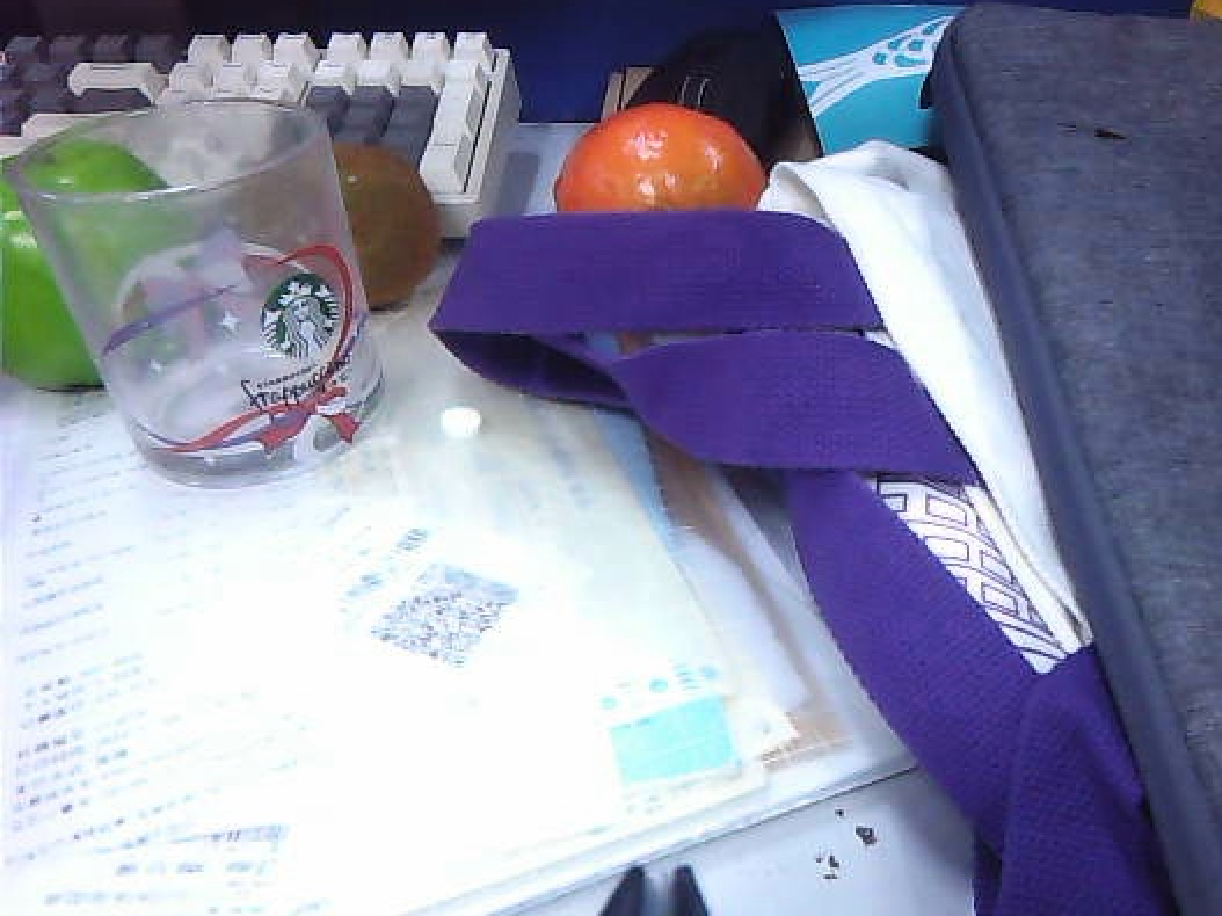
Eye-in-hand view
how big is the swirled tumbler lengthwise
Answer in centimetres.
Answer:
10.9 centimeters
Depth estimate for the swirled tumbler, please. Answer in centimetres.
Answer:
27.3 centimeters
